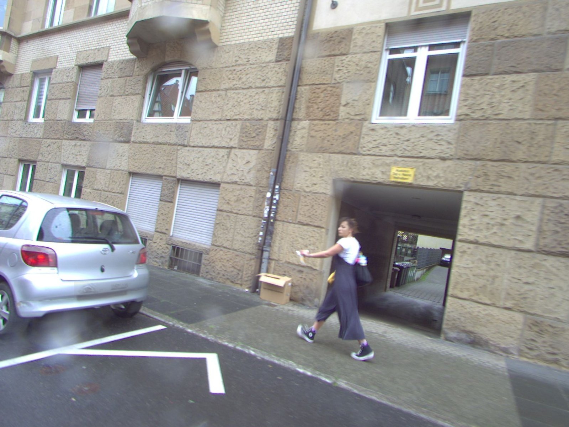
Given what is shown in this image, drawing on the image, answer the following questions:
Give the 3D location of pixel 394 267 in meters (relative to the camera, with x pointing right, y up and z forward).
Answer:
(5.31, -2.50, 17.20)

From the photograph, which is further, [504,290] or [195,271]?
[195,271]

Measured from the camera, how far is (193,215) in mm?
8389

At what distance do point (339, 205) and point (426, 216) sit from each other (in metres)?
4.66

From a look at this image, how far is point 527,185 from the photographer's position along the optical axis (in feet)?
17.3

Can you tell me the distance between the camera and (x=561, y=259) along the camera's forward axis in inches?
198

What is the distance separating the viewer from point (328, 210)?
22.0 ft

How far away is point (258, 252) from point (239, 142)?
2.46m

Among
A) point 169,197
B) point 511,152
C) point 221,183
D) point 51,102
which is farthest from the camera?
point 51,102

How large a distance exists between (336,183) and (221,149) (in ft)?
9.44

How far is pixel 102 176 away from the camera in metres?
10.0

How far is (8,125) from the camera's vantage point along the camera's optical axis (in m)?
13.2

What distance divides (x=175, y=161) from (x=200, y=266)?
260cm

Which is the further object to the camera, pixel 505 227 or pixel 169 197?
pixel 169 197

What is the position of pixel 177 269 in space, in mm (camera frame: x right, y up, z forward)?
(-2584, -1296, 8373)

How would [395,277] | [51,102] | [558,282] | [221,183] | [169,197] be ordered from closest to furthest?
[558,282], [221,183], [169,197], [51,102], [395,277]

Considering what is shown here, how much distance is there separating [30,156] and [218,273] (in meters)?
9.35

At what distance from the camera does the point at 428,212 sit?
951cm

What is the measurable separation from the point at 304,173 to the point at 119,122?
243 inches

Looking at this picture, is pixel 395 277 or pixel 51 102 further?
pixel 395 277

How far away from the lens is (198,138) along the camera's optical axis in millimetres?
8390

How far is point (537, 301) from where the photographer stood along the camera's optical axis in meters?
5.08

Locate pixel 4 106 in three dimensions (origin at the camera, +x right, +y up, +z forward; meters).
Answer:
(-11.06, 4.04, 13.49)
